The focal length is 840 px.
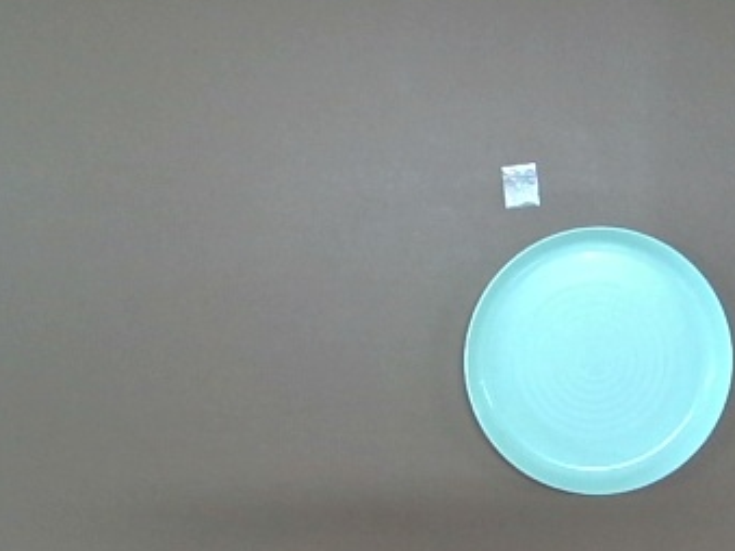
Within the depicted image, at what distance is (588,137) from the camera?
581 mm

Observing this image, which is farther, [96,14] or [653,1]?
[96,14]

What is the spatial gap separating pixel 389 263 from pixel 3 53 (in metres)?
0.306

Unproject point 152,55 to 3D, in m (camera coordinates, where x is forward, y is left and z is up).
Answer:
(0.616, 0.147, 0.151)

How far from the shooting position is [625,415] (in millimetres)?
569

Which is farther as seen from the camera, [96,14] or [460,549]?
[96,14]

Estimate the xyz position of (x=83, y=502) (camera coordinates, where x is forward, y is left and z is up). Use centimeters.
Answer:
(61.3, 20.3, -16.4)

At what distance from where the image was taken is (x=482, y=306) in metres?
0.579

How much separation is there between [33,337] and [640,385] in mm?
431

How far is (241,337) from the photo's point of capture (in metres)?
0.603

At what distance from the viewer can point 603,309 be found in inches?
22.57

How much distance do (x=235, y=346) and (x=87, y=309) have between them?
4.25 inches

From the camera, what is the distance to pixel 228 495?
1.972 feet

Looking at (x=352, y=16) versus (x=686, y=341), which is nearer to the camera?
(x=686, y=341)

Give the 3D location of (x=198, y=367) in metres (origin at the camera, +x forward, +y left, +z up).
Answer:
(0.606, 0.119, -0.066)

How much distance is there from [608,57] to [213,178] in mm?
286

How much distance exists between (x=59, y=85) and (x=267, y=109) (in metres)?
0.147

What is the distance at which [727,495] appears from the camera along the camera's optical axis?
0.562 meters

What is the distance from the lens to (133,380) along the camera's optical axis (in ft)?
2.005

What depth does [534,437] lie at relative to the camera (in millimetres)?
575

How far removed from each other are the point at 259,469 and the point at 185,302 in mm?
129
